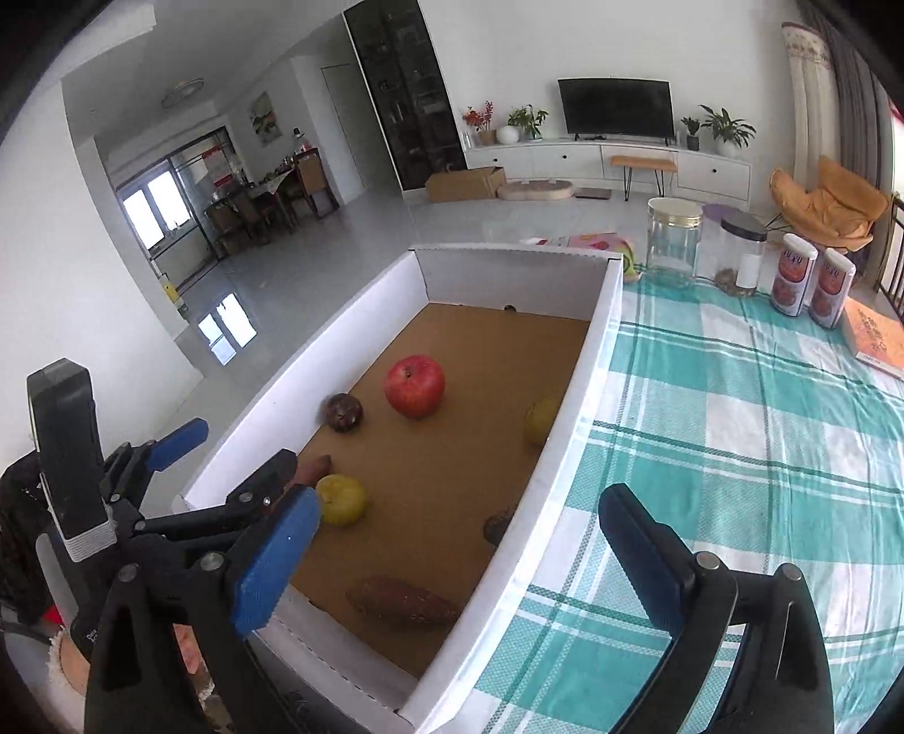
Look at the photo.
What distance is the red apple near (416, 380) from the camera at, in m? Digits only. 0.35
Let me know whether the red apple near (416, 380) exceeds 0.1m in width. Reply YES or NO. NO.
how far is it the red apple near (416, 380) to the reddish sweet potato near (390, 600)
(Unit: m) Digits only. 0.21
